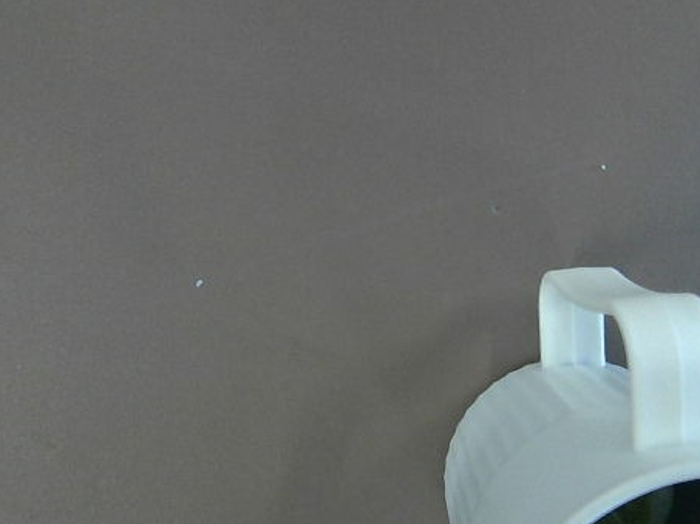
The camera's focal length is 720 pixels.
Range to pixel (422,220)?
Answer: 21.5 cm
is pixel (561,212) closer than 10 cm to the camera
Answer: no
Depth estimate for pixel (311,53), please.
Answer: 21.2 cm
